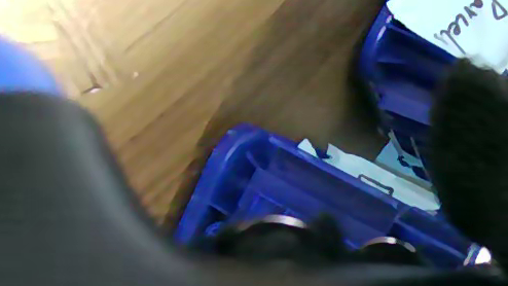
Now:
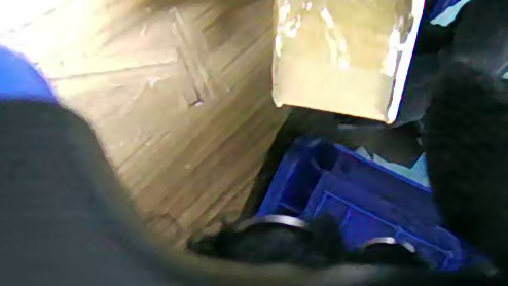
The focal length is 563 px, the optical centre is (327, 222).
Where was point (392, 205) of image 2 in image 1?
[324, 204]
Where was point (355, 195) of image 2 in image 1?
[286, 195]
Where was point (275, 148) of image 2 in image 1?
[205, 142]
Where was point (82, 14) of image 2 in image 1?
out of view
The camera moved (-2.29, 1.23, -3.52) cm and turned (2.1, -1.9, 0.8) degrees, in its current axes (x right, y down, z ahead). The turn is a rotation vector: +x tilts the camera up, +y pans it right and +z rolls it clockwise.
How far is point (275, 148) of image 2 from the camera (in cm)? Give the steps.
Same point in image 1: (205, 142)
Lens distortion: small
With the camera's turn undone = (205, 142) rotated by (-2.1, 1.9, -0.8) degrees = (224, 165)
Shift in x = 224 - 275 = -51 px
Pixels from centre = 224 - 327 = -103 px
Depth = (focal length × move right - pixels from centre × move ahead) / shift = (563 × (-2.29) - (-103) × (-3.52)) / (-51) = (-1289.27 - 362.56) / (-51) = -1651.83 / (-51) = 32.4 cm
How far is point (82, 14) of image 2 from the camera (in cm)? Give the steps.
Same point in image 1: out of view, so can't triangulate
Estimated depth ≈ 17.7 cm
